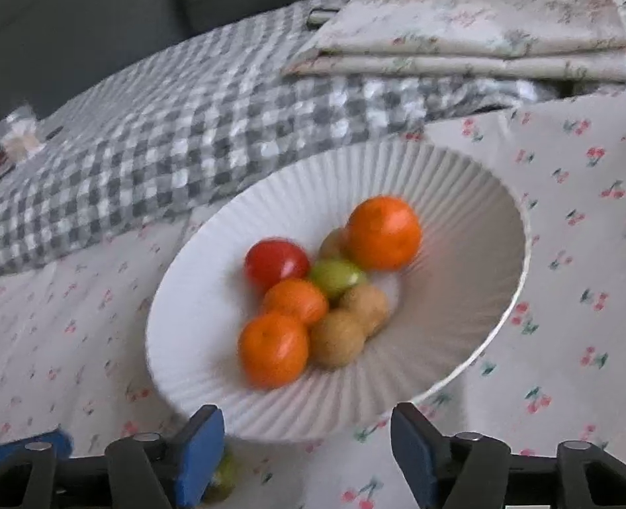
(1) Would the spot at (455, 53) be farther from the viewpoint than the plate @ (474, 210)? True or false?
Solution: True
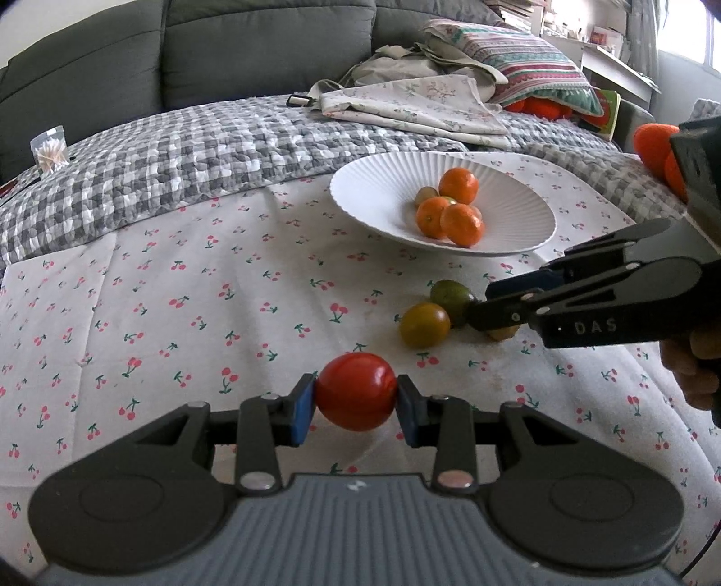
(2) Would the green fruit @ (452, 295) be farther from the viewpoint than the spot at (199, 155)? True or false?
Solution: False
